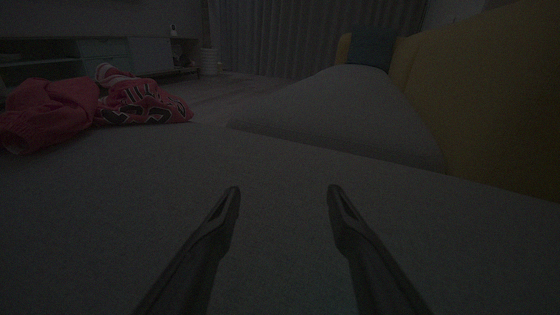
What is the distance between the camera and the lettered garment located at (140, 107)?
36.8 cm
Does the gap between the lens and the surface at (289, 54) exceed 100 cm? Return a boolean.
true
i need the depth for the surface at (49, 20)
159.4 cm
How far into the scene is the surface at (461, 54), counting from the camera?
58.4 cm
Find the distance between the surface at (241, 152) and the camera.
28.8 cm
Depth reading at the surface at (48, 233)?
15.6 cm
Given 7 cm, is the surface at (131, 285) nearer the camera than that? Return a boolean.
false
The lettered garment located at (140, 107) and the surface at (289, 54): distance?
355.1 cm
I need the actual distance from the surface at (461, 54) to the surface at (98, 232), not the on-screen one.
86.5 cm
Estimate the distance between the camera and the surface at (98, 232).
15.9 cm
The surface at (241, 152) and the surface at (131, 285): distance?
19.2 cm
